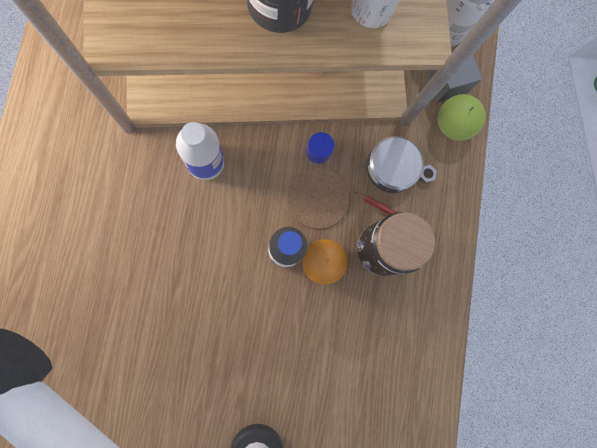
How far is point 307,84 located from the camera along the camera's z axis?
2.496 ft

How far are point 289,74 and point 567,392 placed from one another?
1462mm

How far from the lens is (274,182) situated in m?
0.749

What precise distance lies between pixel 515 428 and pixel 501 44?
1.337 metres

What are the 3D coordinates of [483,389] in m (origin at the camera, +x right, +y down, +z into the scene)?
(0.609, 0.543, 1.562)

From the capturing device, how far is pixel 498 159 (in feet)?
5.496

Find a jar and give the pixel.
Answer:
(396, 244)

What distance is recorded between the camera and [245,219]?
73.7cm

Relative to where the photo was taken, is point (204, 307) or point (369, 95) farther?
point (369, 95)

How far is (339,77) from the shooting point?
0.767 meters

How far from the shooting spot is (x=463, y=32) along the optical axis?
2.478 feet

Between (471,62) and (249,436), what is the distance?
64.8 centimetres

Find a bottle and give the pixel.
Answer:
(287, 246)

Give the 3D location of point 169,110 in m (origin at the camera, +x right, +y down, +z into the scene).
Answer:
(-0.201, -0.176, 0.737)

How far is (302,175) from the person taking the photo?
2.459ft

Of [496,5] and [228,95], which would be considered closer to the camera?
[496,5]

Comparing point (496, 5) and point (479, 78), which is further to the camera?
point (479, 78)

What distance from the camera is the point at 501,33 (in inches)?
68.60

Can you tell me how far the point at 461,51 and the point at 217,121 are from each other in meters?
0.371

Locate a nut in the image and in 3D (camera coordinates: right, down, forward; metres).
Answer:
(432, 173), at (0.214, -0.081, 0.761)
